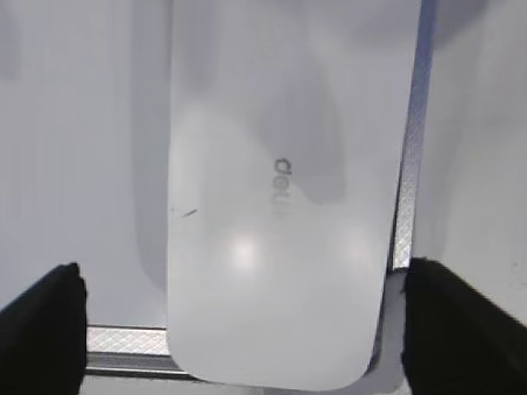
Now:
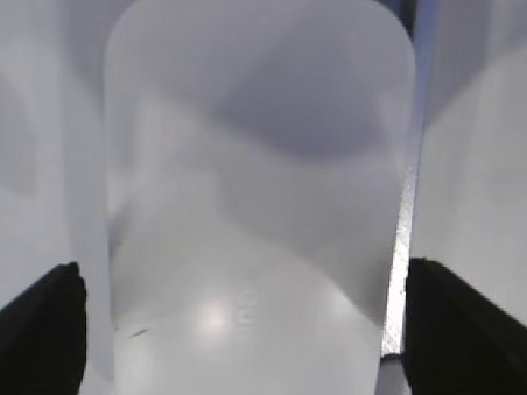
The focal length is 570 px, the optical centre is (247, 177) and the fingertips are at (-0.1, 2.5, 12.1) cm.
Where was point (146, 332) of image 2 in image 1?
[195, 213]
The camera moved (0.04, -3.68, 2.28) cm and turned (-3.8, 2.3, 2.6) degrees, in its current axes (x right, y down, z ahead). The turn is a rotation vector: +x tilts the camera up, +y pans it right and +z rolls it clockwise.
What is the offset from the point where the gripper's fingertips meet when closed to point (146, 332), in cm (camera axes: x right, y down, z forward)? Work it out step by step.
Match in image 1: (195, 213)
Lens distortion: small
With the camera's turn undone = (195, 213) rotated by (3.8, -2.3, -2.6) degrees = (173, 178)
Disparity in y = 178 − 332 = -154 px
Pixels from centre = 178 − 177 = 1 px
Depth = (focal length × move down − pixels from centre × move ahead) / disparity = (570 × (-3.68) − 1 × 2.28) / (-154) = (-2097.6 − 2.28) / (-154) = -2099.88 / (-154) = 13.6 cm
Right of the camera = (x − centre x) × depth / focal length = (146 − 247) × 13.6 / 570 = -2.4 cm
Down from the camera = (y − centre y) × depth / focal length = (332 − 177) × 13.6 / 570 = 3.7 cm
From the fingertips = (right, down, depth) − fingertips = (-2.4, 3.7, 13.6) − (-0.1, 2.5, 12.1) = (-2.3, 1.2, 1.5) cm
If I closed now, would that point be between the fingertips? maybe
